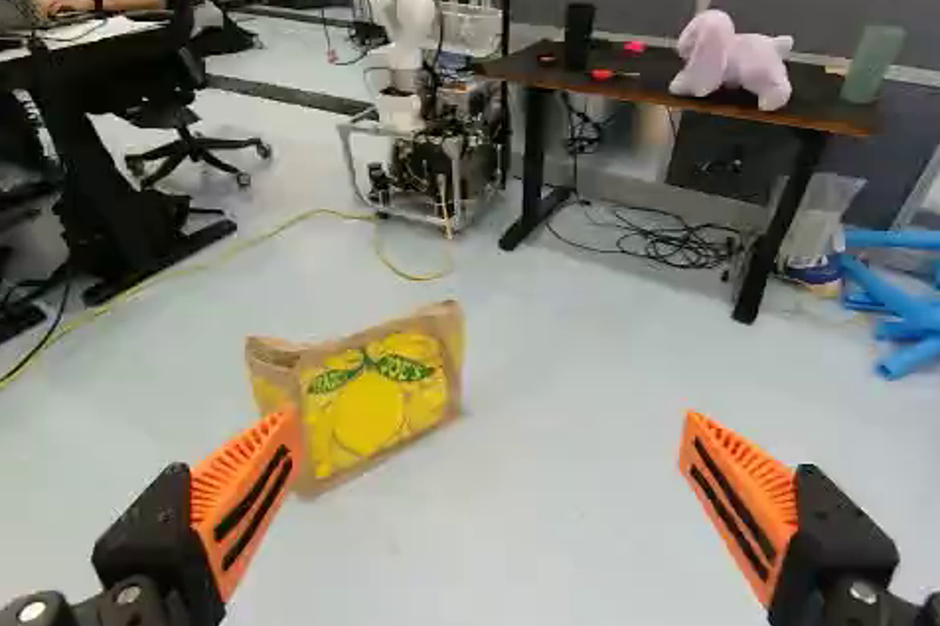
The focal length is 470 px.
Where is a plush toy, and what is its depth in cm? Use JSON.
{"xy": [731, 60], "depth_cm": 118.6}
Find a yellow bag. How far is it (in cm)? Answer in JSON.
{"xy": [376, 390], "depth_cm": 110.9}
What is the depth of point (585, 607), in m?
0.900
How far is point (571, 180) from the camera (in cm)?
217.2
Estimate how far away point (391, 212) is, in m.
1.904
